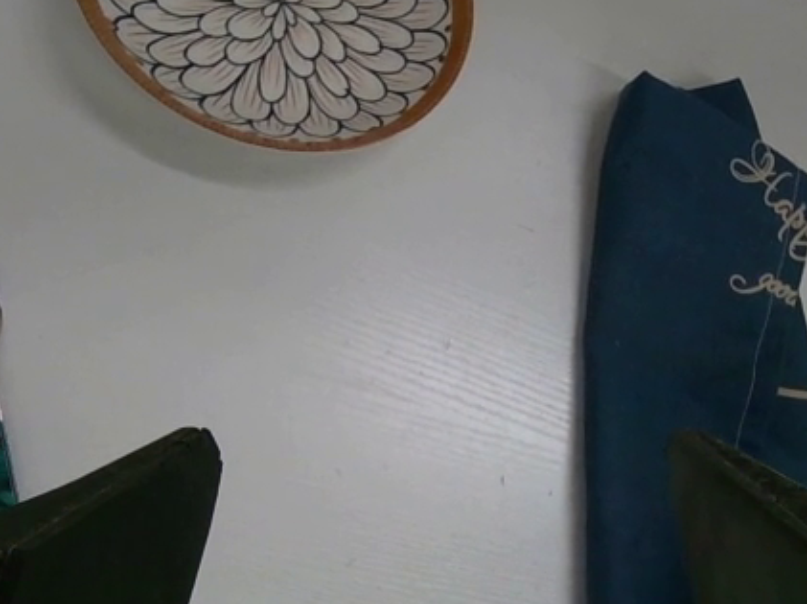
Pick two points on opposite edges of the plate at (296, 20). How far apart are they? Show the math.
True size: about 19.4 cm
Opposite edges: (89, 21), (470, 21)
Size in pixels = 470 - 89 = 381 px
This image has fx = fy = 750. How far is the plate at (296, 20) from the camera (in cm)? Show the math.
Depth = focal length * true size / size in pixels = 750 * 19.4 / 381 = 38.2 cm
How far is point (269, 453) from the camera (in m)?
0.371
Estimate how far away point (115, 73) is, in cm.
37.7
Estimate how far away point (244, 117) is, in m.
0.383
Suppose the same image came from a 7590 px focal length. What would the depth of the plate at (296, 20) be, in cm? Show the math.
Depth = focal length * true size / size in pixels = 7590 * 19.4 / 381 = 386.5 cm
